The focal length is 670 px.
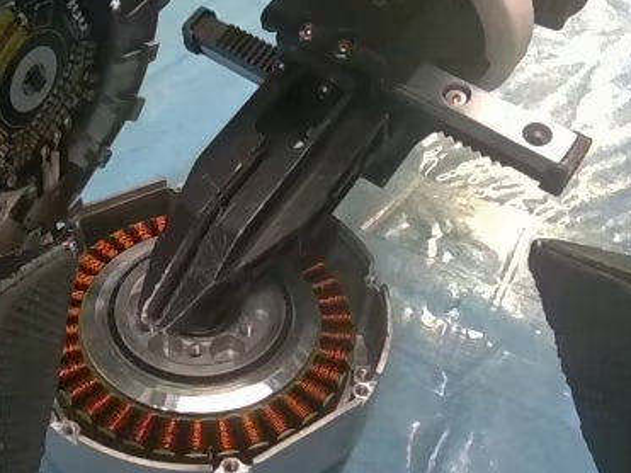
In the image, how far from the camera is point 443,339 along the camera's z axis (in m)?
0.212

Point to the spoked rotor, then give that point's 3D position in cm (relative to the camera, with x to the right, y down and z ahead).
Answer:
(7, 101), at (-6.4, -2.8, 13.2)

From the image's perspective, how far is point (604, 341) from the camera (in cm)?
9.0

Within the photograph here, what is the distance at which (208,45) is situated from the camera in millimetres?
190

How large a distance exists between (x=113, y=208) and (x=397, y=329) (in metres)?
0.094

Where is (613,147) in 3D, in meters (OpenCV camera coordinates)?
(0.128, -0.039, 0.305)

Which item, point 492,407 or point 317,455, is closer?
point 317,455

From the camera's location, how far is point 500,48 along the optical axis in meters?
0.166

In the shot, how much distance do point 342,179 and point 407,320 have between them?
7.2cm

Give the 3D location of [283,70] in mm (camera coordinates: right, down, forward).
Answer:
(-8, -42, 168)

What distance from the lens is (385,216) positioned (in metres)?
0.251

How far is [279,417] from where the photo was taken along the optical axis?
148mm

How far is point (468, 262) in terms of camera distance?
0.238m

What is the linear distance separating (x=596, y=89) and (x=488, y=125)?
22.2cm

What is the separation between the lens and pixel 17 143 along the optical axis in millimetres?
143

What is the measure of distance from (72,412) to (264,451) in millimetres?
43

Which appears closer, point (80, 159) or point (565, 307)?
point (565, 307)
